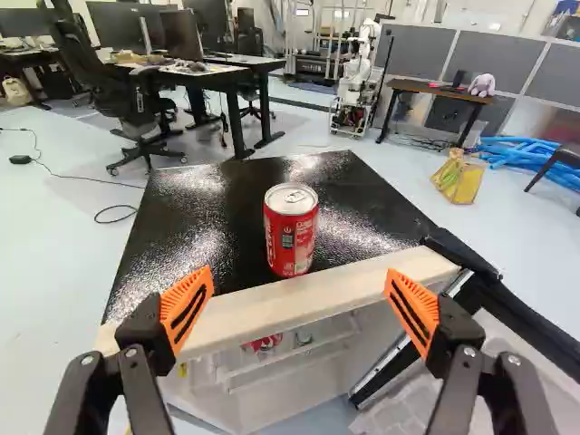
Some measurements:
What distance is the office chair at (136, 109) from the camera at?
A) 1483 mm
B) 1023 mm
A
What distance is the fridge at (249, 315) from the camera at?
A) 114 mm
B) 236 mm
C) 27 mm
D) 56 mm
B
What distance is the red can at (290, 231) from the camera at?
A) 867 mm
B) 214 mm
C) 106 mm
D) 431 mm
B
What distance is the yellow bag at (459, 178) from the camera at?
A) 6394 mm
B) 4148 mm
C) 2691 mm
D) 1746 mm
D
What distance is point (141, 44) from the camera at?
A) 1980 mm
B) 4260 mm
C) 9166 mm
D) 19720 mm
A
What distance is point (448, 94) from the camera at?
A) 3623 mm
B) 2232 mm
B
